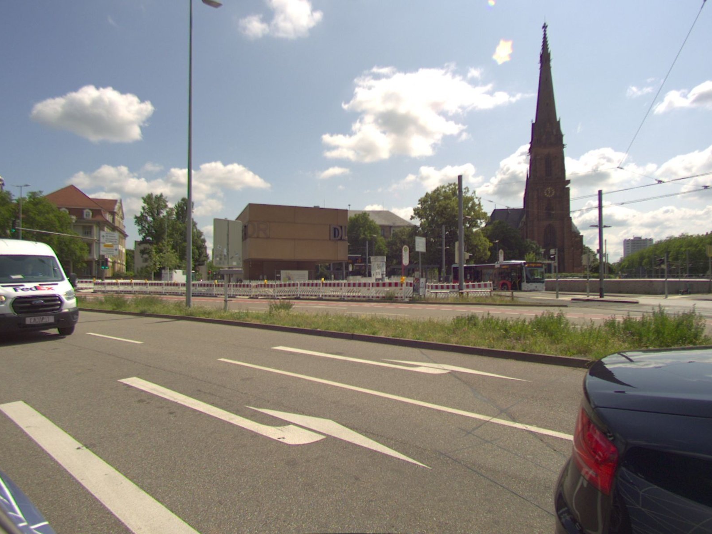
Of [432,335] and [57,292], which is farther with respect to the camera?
[57,292]

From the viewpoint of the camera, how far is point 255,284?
129ft

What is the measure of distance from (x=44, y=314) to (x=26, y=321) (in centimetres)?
37

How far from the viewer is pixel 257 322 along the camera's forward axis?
1235 cm

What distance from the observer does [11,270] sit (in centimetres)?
1191

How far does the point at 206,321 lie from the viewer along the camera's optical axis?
527 inches

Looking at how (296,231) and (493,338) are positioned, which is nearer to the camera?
(493,338)

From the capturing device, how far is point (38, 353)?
28.3ft

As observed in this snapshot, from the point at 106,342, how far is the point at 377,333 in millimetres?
6043

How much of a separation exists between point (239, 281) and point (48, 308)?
30.4 m

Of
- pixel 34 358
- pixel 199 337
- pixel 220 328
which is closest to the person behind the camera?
pixel 34 358

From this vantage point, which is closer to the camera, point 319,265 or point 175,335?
point 175,335

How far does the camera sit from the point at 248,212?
38.1 meters

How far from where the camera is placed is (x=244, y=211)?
4077 cm

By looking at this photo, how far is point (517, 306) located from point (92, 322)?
17612 millimetres

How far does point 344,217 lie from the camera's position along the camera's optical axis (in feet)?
135

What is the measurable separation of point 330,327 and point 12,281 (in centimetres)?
764

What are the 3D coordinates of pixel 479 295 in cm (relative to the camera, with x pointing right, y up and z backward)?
(732, -163, -2633)

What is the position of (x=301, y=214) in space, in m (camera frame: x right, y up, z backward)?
(-4.85, 4.58, -39.76)

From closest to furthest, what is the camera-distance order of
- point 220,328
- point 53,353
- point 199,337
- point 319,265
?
point 53,353
point 199,337
point 220,328
point 319,265

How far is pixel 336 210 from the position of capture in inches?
1612

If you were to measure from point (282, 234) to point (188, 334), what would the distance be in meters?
28.7

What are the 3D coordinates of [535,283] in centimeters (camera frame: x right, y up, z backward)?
(1640, -146, -4053)
